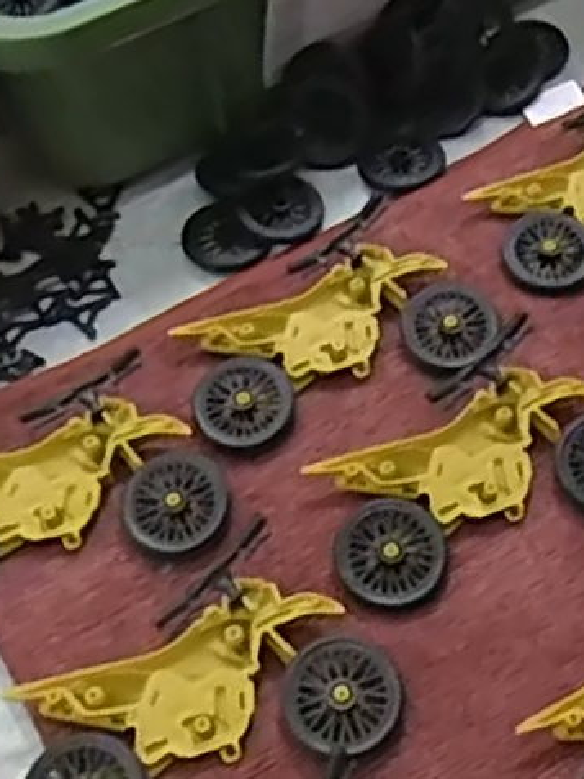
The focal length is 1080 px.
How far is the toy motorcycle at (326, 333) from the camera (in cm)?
41.5
